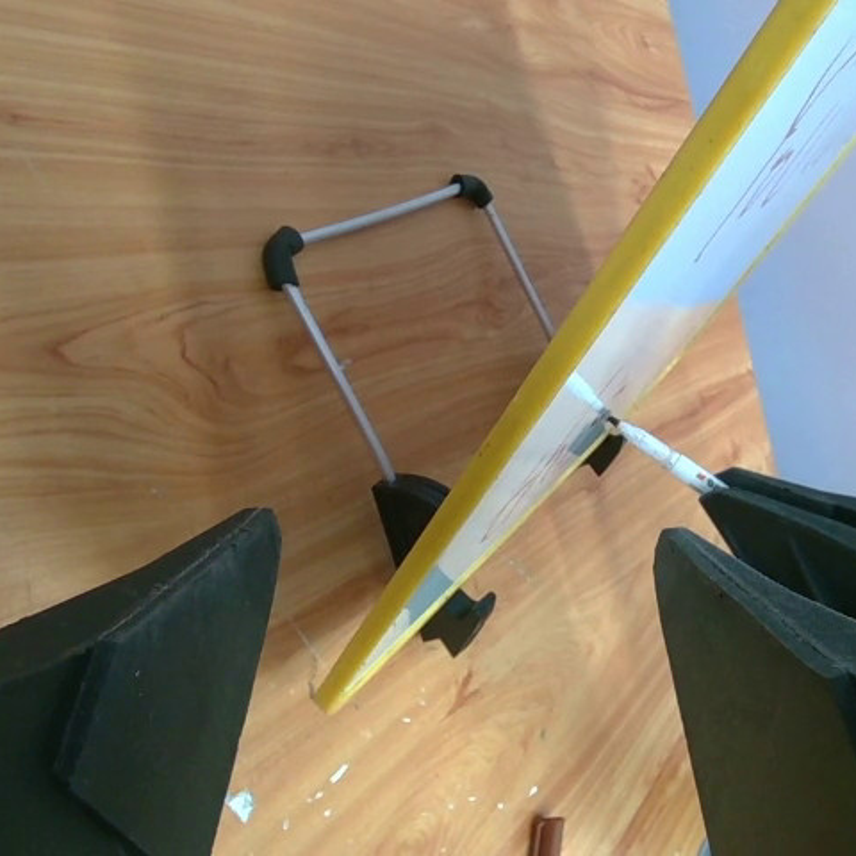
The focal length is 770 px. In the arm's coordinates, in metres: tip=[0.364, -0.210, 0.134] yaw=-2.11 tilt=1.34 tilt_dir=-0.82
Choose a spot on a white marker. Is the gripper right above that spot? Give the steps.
White marker: pixel (691, 473)
Going straight down, the gripper lands at: (141, 582)
Error right in the picture: about 0.185 m
Error up in the picture: about 0.063 m
Picture right, in the arm's axes = (cos(yaw), sin(yaw)) = (cos(-2.11), sin(-2.11)) = (-0.513, -0.858)
Picture up, in the arm's axes = (-sin(yaw), cos(yaw)) = (0.858, -0.513)
Move = error right * picture right + error up * picture up = 0.185 * (-0.513, -0.858) + 0.063 * (0.858, -0.513) = (-0.041, -0.191) m
Target = tip + move = (0.364, -0.210) + (-0.041, -0.191) = (0.323, -0.401) m
Length of the move = sqrt((-0.041)^2 + (-0.191)^2) = 0.195 m
Lined up (within 0.02 m)? 0.195 >= 0.02, so no
